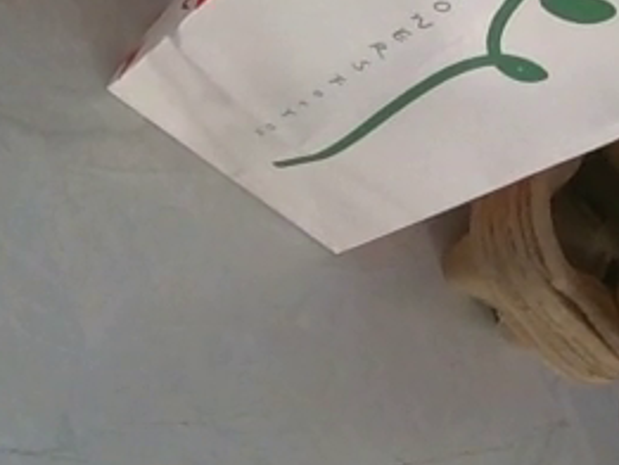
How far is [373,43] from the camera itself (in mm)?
266

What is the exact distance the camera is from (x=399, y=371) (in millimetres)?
390

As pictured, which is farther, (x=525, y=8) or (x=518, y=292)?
(x=518, y=292)

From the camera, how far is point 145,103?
0.347 meters

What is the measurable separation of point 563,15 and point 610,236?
0.179 meters

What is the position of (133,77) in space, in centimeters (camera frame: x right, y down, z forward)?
(-6.0, -5.5, 33.6)

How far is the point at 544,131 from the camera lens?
0.886 ft

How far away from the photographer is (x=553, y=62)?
0.246m

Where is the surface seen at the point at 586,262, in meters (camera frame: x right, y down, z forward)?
(0.119, 0.013, 0.391)

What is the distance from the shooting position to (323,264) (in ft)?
1.256

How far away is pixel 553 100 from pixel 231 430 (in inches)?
6.61

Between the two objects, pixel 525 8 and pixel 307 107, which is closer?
pixel 525 8

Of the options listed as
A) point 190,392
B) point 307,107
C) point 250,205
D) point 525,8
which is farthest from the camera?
point 250,205

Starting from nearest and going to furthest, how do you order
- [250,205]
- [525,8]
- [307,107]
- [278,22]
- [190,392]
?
[525,8] → [278,22] → [307,107] → [190,392] → [250,205]

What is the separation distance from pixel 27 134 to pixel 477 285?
185 millimetres

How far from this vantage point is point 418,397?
0.392 metres

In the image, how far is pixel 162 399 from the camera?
1.094 ft

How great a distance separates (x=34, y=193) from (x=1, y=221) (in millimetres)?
15

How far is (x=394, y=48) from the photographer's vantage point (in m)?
0.264

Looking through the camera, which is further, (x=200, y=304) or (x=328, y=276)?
(x=328, y=276)

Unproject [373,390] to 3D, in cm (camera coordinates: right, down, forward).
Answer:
(2.7, 6.3, 38.0)

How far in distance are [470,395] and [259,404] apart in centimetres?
10.4

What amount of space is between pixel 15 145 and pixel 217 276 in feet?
0.273
